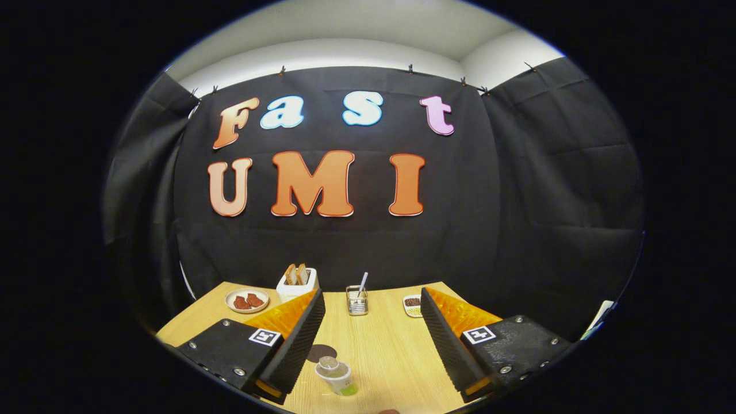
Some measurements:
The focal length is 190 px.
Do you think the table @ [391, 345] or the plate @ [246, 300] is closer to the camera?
The table.
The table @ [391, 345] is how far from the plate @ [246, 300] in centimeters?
54.9 cm.
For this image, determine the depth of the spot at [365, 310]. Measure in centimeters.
54.7 cm.
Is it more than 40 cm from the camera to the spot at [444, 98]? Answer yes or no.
Yes.
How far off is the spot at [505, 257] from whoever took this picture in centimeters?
75.6 cm.
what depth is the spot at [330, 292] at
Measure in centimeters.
71.4 cm.
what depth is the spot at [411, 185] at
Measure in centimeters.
73.6 cm.
